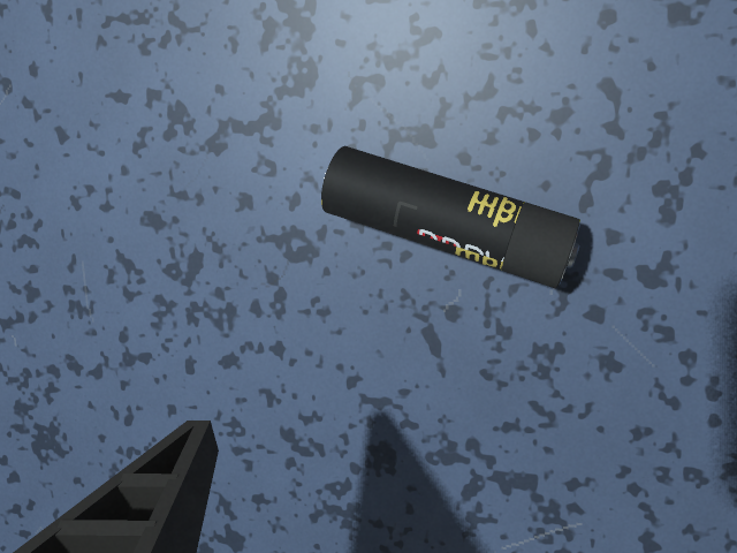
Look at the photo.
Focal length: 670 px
Where does the surface at column 218, row 544 sit, left or right, with respect to the gripper?
a: left b: right
Answer: a
how far ahead along the gripper direction is the battery
a: 2.9 cm b: 4.2 cm c: 6.2 cm
Answer: b
In image terms, is the surface at column 686, row 546 left of the end effector?
a: No b: Yes
Answer: a
